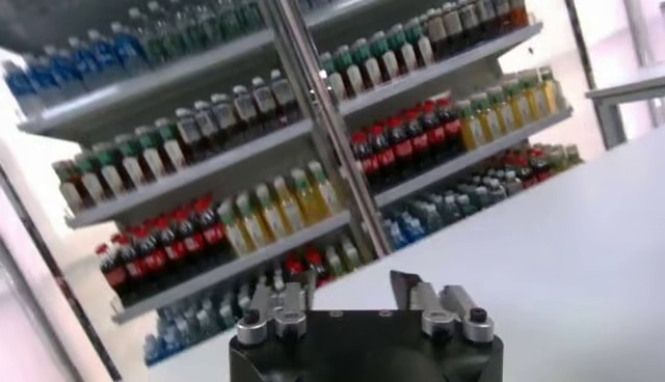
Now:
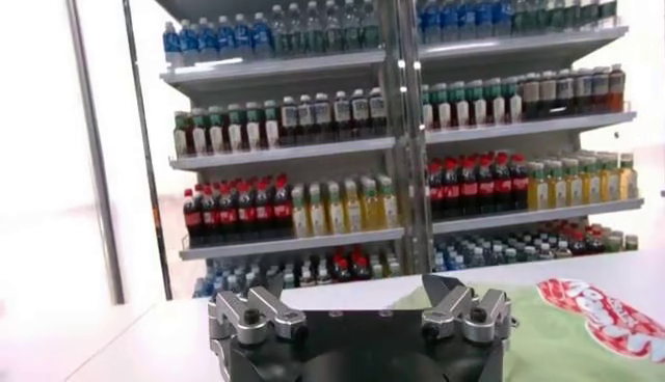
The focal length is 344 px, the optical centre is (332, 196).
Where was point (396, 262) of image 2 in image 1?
[353, 247]
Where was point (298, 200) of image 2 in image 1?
[228, 217]
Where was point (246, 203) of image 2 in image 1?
[171, 239]
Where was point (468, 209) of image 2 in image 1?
[408, 169]
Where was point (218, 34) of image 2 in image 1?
[74, 61]
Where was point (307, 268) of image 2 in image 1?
[262, 284]
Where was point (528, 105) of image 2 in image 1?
[437, 44]
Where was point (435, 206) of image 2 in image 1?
[374, 177]
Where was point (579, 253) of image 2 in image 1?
[528, 178]
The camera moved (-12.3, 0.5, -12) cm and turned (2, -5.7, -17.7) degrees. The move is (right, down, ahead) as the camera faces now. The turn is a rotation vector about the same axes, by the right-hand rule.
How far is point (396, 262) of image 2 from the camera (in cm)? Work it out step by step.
In image 1: (353, 247)
Lens distortion: small
With the camera's turn undone = (353, 247) rotated by (-2, 5.7, 17.7) degrees = (369, 269)
Disparity in x = 369 - 396 = -27 px
Pixels from centre = 369 - 332 = 37 px
Depth = (focal length * move right - pixels from centre * move ahead) / disparity = (344 * (-12.3) - 37 * (-12)) / (-27) = (-4231.2 - (-444)) / (-27) = -3787.2 / (-27) = 140.3 cm
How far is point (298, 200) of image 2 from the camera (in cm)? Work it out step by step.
In image 1: (228, 217)
Lens distortion: small
With the camera's turn undone = (228, 217) rotated by (-2, 5.7, 17.7) degrees = (261, 202)
Disparity in x = 261 - 298 = -37 px
Pixels from centre = 261 - 332 = -71 px
Depth = (focal length * move right - pixels from centre * move ahead) / disparity = (344 * (-12.3) - (-71) * (-12)) / (-37) = (-4231.2 - 852) / (-37) = -5083.2 / (-37) = 137.4 cm
